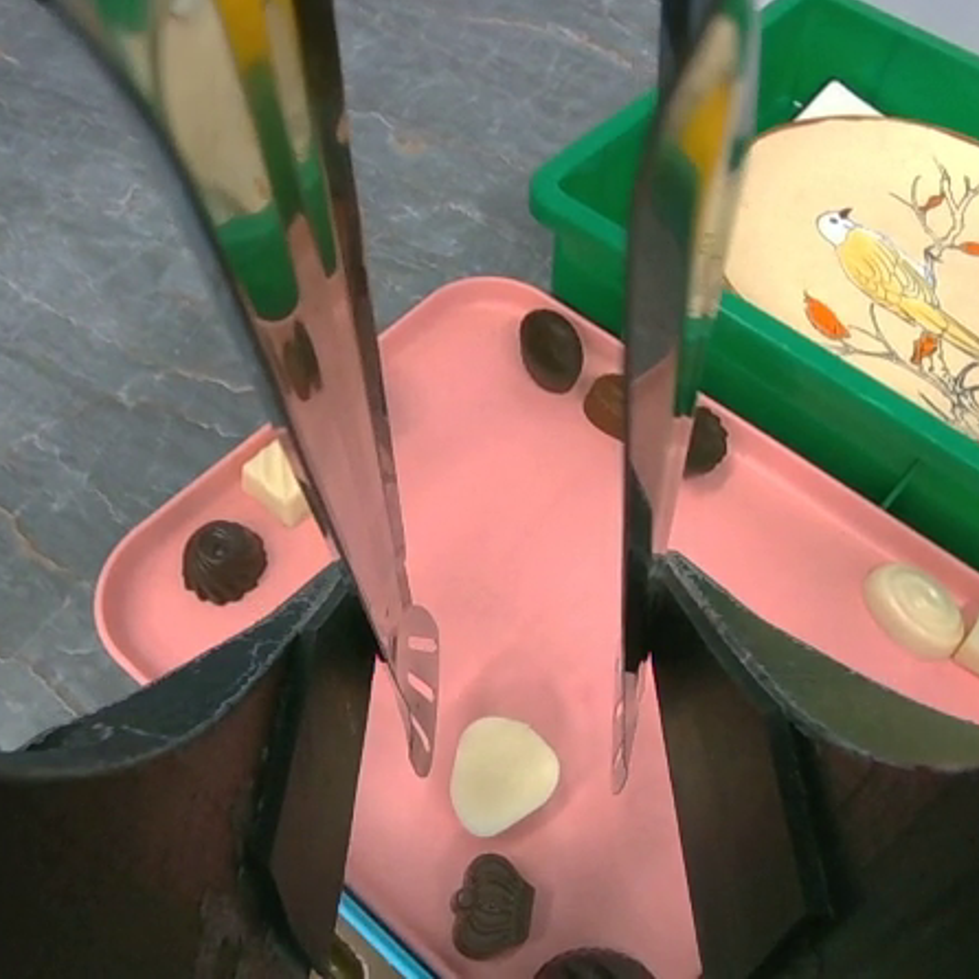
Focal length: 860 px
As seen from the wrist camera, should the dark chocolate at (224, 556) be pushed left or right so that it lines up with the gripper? Right
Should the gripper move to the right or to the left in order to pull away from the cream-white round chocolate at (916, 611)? Left
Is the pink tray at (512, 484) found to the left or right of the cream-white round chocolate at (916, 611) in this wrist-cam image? Left
